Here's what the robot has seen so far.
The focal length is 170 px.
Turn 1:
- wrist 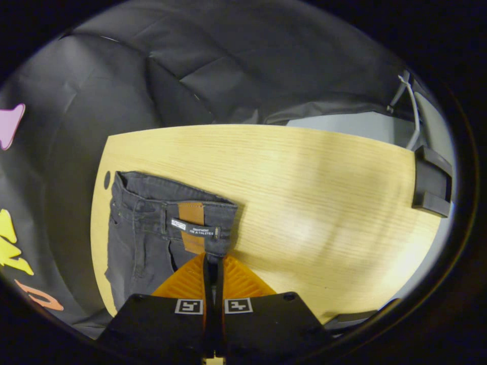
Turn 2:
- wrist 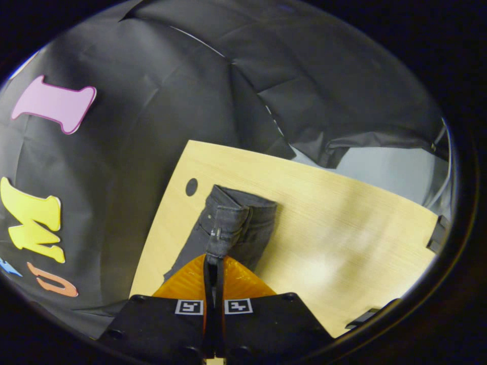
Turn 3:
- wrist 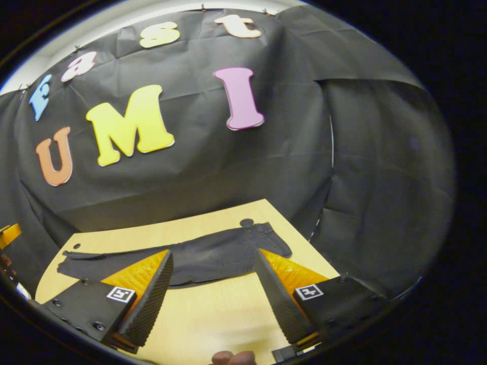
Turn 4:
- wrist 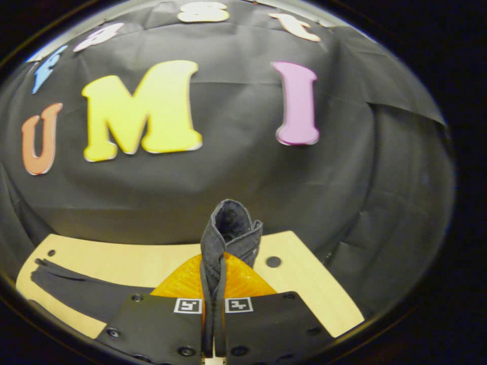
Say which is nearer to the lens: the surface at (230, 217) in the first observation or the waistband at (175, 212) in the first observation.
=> the surface at (230, 217) in the first observation
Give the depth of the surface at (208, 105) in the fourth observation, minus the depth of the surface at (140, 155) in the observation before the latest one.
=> -14.7 centimeters
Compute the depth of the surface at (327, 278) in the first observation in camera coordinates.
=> 10.7 centimeters
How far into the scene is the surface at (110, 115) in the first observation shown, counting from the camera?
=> 37.1 centimeters
